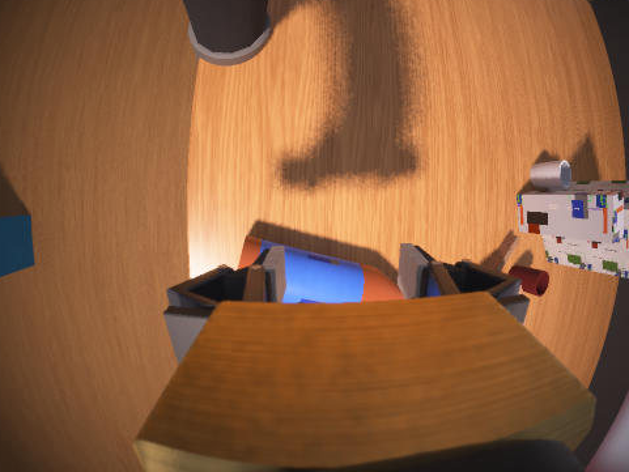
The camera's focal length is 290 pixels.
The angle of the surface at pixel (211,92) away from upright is 90 deg.
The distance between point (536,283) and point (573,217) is 10.4 centimeters.
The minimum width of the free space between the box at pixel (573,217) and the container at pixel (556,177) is 0.9 centimeters.
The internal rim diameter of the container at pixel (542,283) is 3.4 centimeters.
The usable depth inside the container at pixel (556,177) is 5.8 centimeters.
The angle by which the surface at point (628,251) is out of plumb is 0 deg.
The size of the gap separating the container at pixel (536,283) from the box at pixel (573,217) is 5.1 centimeters.
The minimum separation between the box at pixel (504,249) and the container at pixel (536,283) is 3.8 centimeters.
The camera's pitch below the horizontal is 76 deg.
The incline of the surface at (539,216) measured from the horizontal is 90 deg.
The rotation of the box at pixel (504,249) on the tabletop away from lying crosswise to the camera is 45 deg.
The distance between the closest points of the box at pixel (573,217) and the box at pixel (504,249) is 2.5 centimeters.
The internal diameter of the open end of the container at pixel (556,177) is 3.6 centimeters.
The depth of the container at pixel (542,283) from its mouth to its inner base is 5.1 centimeters.
